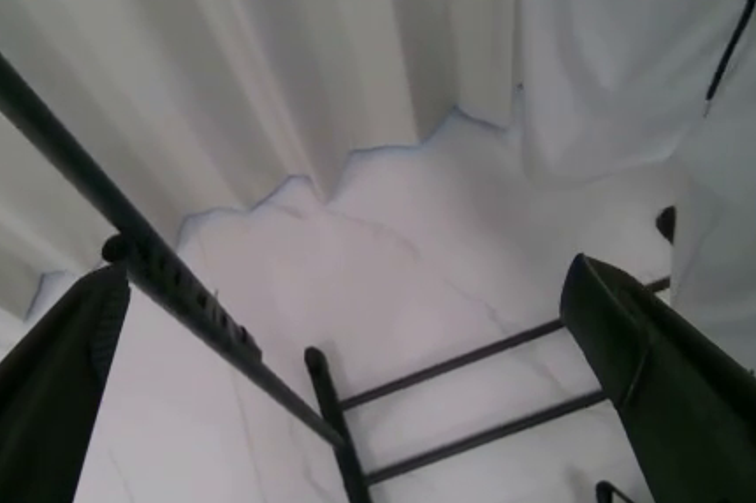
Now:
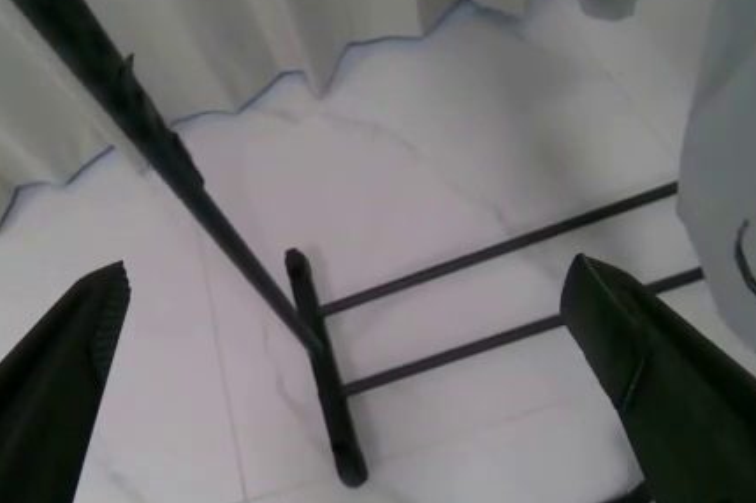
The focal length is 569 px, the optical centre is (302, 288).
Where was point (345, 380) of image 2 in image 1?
[366, 470]
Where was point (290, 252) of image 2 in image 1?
[309, 350]
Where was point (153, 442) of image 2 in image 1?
out of view
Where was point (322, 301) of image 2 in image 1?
[341, 397]
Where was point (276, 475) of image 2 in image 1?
out of view
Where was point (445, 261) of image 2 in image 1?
[448, 358]
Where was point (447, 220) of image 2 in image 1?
[448, 319]
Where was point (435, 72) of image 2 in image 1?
[430, 175]
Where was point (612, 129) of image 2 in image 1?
[588, 235]
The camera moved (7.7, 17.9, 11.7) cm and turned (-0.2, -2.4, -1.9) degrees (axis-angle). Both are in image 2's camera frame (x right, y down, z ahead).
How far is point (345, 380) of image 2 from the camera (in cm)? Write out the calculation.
Same point in image 1: (366, 470)
Lens distortion: small
Without the rotation = (366, 470) rotated by (0.2, 2.4, 1.9) degrees = (384, 471)
Shift in y = 471 - 380 = 91 px
Pixels from centre = 471 - 288 = 183 px
Depth = (focal length · move down - pixels from centre · move ahead) / shift = (569 · 17.9 - 183 · 11.7) / 91 = (10185.1 - 2141.1) / 91 = 8044 / 91 = 88.4 cm
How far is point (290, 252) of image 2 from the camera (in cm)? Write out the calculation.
Same point in image 1: (309, 350)
Lens distortion: small
Without the rotation = (309, 350) rotated by (0.2, 2.4, 1.9) degrees = (331, 349)
Shift in y = 349 - 252 = 97 px
Pixels from centre = 349 - 288 = 61 px
Depth = (focal length · move down - pixels from centre · move ahead) / shift = (569 · 17.9 - 61 · 11.7) / 97 = (10185.1 - 713.7) / 97 = 9471.4 / 97 = 97.6 cm
